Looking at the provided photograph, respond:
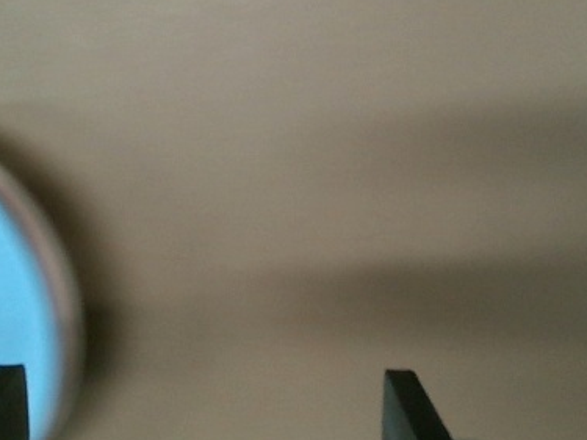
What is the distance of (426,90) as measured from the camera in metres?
0.253

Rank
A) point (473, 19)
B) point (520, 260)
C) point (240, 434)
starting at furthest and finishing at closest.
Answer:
point (240, 434), point (520, 260), point (473, 19)

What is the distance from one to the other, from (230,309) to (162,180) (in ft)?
0.228

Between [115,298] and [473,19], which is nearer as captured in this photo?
[473,19]

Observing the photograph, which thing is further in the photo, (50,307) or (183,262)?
(183,262)

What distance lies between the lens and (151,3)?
0.261 metres

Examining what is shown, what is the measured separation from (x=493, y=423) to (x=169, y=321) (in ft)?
0.514

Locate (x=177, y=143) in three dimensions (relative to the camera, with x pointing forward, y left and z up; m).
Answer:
(0.276, 0.054, 0.036)

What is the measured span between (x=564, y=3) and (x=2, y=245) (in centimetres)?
27.0

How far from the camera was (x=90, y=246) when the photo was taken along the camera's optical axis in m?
0.297

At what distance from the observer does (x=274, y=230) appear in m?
0.280

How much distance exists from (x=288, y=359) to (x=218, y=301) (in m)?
0.043

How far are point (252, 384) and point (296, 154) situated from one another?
116mm

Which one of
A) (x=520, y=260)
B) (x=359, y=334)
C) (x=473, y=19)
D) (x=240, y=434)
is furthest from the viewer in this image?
(x=240, y=434)

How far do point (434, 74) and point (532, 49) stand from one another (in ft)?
0.128

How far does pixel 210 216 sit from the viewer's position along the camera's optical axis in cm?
28.3

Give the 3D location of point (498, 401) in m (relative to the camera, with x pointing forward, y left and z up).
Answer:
(0.285, -0.091, -0.080)

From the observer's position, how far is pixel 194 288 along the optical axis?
294mm

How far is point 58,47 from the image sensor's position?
27.3cm

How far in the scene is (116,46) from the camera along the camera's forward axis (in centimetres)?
26.8

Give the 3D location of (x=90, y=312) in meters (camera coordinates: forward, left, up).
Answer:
(0.306, 0.104, -0.047)

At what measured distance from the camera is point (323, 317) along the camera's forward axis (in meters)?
0.287

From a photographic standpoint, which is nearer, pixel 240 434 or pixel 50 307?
pixel 50 307
